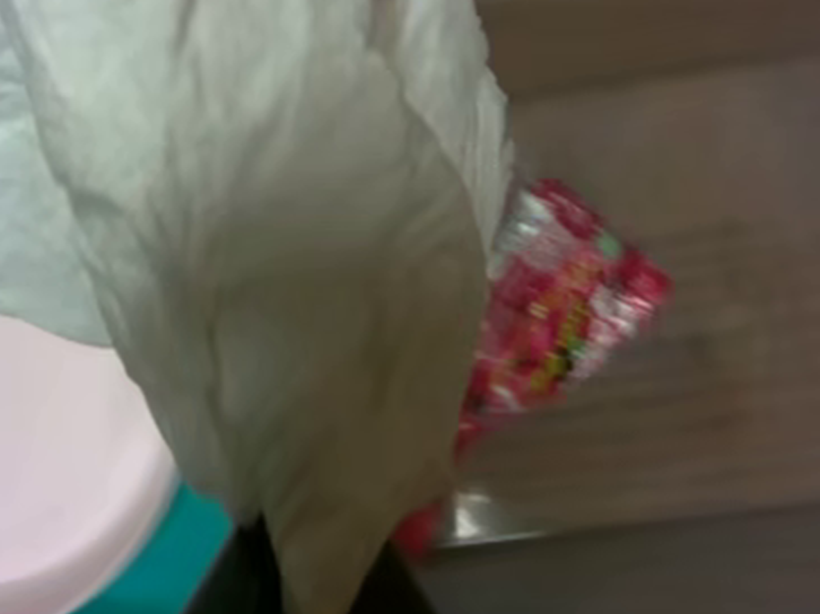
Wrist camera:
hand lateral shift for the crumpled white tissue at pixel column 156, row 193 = left by 2.0 centimetres
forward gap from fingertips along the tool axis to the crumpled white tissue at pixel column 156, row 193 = 1.8 centimetres
